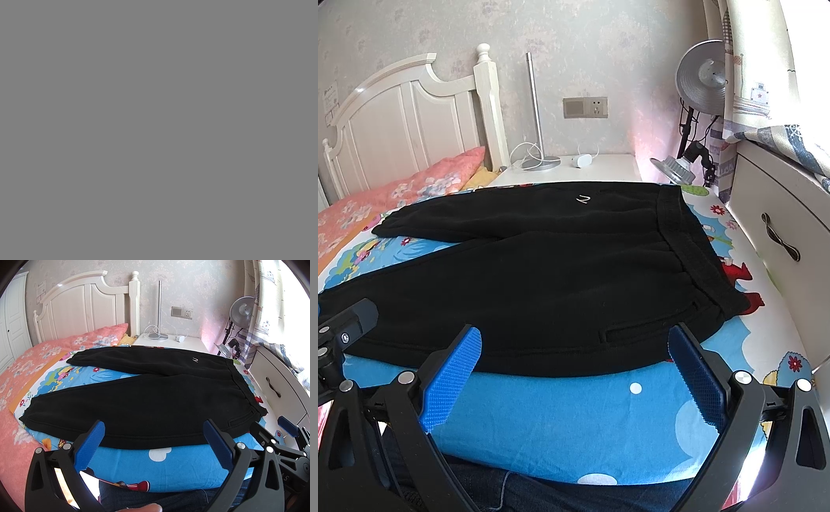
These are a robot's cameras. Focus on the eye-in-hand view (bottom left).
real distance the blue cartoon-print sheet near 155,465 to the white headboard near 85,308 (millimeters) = 1259
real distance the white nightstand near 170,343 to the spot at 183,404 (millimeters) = 598
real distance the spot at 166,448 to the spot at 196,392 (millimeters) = 185
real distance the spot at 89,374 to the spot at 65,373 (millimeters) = 171
